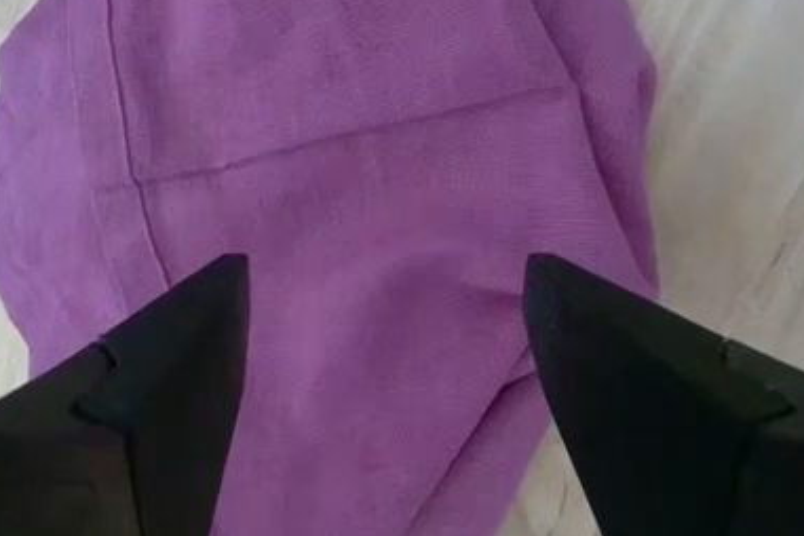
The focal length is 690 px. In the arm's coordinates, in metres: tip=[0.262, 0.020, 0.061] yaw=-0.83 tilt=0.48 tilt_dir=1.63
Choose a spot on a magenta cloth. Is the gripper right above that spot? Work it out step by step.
Magenta cloth: pixel (328, 68)
Spot straight below the gripper: (457, 244)
Offset right in the picture ≈ -0.030 m
Offset up in the picture ≈ 0.041 m
Picture right, in the arm's axes = (cos(yaw), sin(yaw)) = (cos(-0.83), sin(-0.83)) = (0.675, -0.738)
Picture up, in the arm's axes = (-sin(yaw), cos(yaw)) = (0.738, 0.675)
Move = offset right × picture right + offset up × picture up = -0.030 × (0.675, -0.738) + 0.041 × (0.738, 0.675) = (0.010, 0.050) m
Goal = tip + move = (0.262, 0.020) + (0.010, 0.050) = (0.272, 0.070) m
Distance to move = √(0.010² + 0.050²) = 0.051 m
Lined up (within 0.02 m)? 0.051 ≥ 0.02, so no
